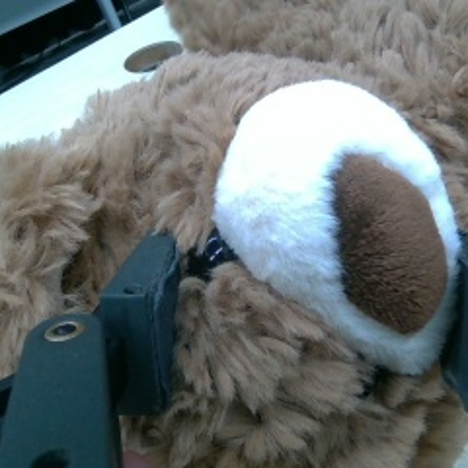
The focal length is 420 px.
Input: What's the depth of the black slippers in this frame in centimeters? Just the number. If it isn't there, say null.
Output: null
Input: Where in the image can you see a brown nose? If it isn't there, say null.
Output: 389,242
